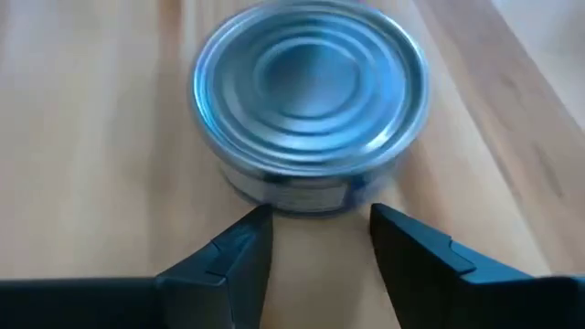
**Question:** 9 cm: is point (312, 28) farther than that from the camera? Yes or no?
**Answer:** Yes

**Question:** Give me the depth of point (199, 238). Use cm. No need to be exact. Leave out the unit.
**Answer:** 11

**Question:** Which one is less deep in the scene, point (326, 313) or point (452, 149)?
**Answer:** point (326, 313)

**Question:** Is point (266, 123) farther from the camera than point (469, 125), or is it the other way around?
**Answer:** point (469, 125)

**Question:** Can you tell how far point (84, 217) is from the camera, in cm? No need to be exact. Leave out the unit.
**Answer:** 11

